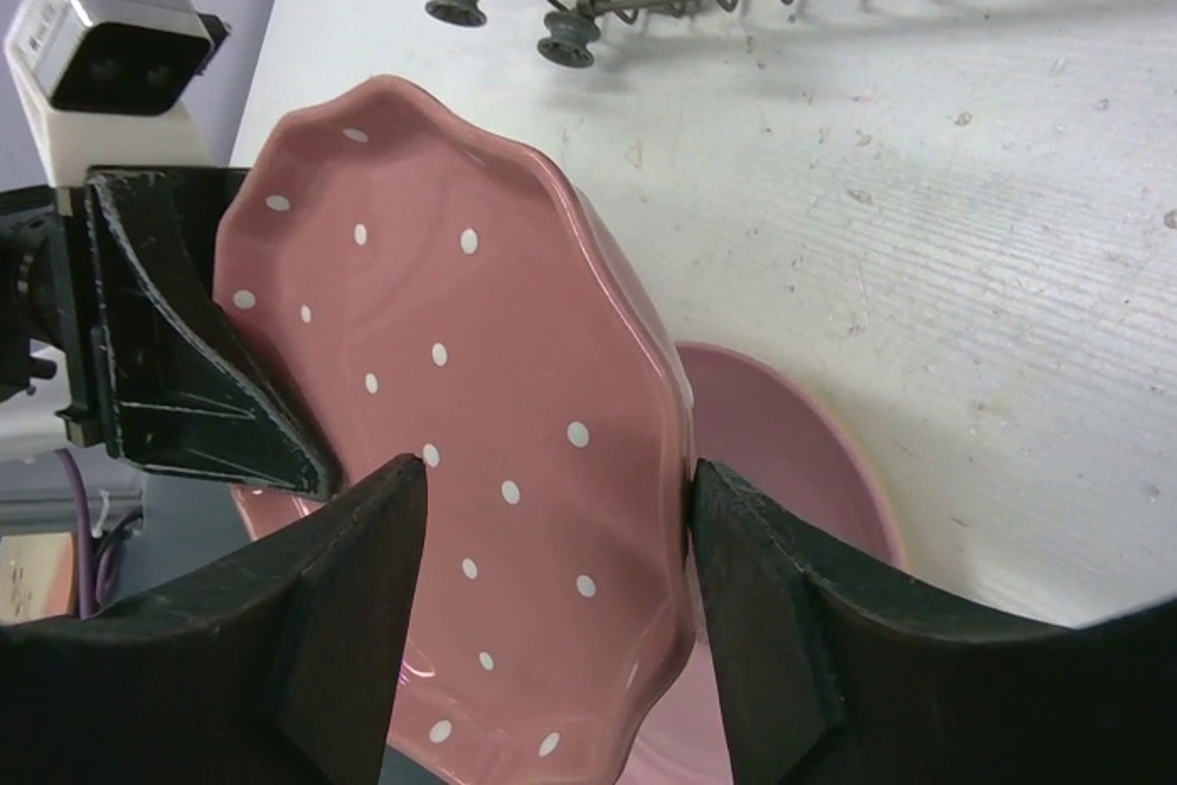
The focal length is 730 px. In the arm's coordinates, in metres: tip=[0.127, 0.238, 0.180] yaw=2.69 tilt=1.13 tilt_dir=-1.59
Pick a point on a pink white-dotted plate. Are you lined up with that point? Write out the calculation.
Pink white-dotted plate: pixel (430, 288)
Spot straight below the gripper: (614, 467)
Offset right in the image ≈ -0.052 m
Offset up in the image ≈ 0.046 m
Image right, in the arm's axes = (cos(yaw), sin(yaw)) = (cos(2.69), sin(2.69)) = (-0.900, 0.436)
Image up, in the arm's axes = (-sin(yaw), cos(yaw)) = (-0.436, -0.900)
Move = offset right × image right + offset up × image up = -0.052 × (-0.900, 0.436) + 0.046 × (-0.436, -0.900) = (0.027, -0.064) m
Goal = tip + move = (0.127, 0.238) + (0.027, -0.064) = (0.154, 0.174) m
Length of the move = √(0.027² + (-0.064)²) = 0.069 m
Lined up (within 0.02 m)? 0.069 ≥ 0.02, so no
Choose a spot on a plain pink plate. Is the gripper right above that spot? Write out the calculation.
Plain pink plate: pixel (766, 430)
Spot straight below the gripper: (614, 467)
Offset right in the image ≈ -0.032 m (measured in the arm's xy plane; from this camera angle, the point appears right of the landing spot)
Offset up in the image ≈ 0.011 m
Image right, in the arm's axes = (cos(yaw), sin(yaw)) = (cos(2.69), sin(2.69)) = (-0.900, 0.436)
Image up, in the arm's axes = (-sin(yaw), cos(yaw)) = (-0.436, -0.900)
Move = offset right × image right + offset up × image up = -0.032 × (-0.900, 0.436) + 0.011 × (-0.436, -0.900) = (0.024, -0.024) m
Goal = tip + move = (0.127, 0.238) + (0.024, -0.024) = (0.151, 0.214) m
Length of the move = √(0.024² + (-0.024)²) = 0.034 m
Lined up (within 0.02 m)? 0.034 ≥ 0.02, so no
